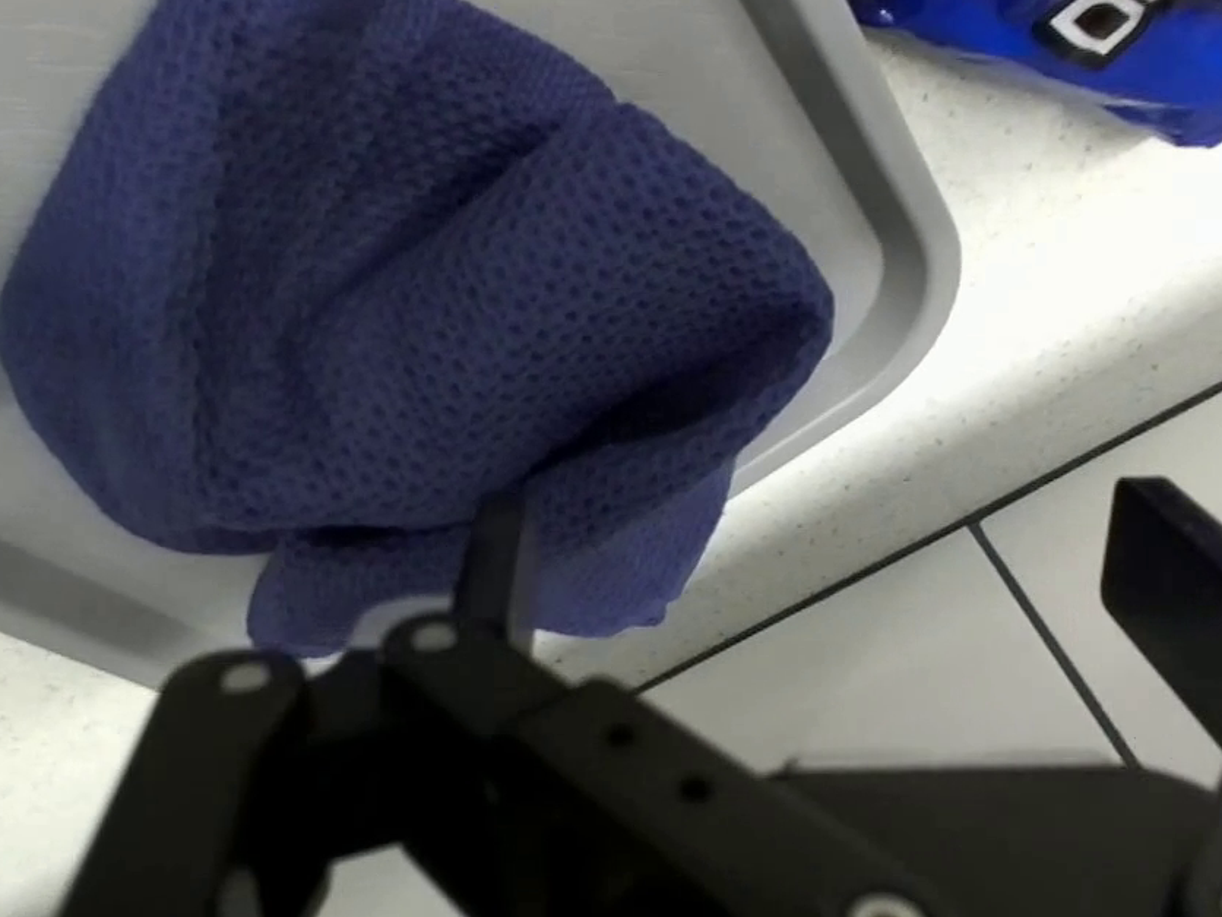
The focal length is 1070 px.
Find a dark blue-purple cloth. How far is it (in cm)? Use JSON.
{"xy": [399, 291], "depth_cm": 24.3}
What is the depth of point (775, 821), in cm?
7.8
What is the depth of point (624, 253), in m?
0.234
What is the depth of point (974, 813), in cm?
8.8
